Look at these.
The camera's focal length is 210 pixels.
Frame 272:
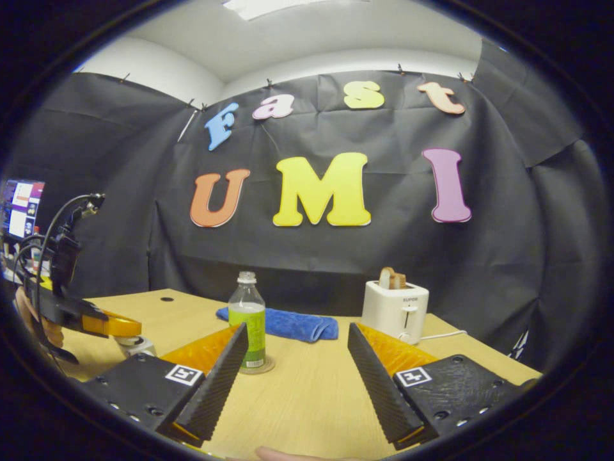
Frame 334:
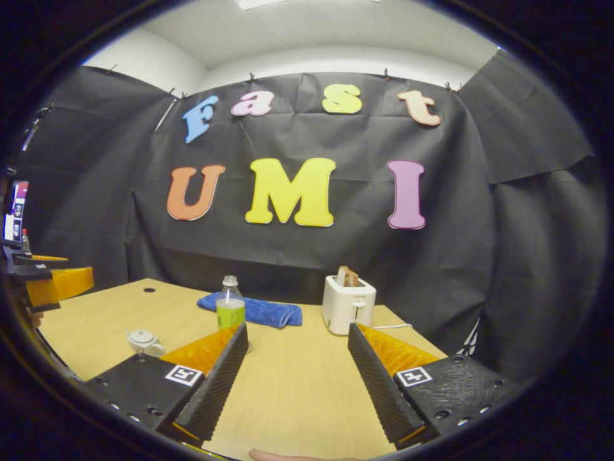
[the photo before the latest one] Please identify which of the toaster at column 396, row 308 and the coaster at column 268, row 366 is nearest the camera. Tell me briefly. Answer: Should be the coaster.
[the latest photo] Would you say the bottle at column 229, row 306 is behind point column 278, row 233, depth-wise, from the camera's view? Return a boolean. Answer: False
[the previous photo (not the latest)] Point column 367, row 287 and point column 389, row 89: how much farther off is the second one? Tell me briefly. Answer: 19.4 cm more distance.
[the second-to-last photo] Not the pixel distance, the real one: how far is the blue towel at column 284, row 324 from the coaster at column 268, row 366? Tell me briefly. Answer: Straight line: 19.7 cm.
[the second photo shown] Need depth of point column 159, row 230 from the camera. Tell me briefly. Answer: Roughly 89.6 cm.
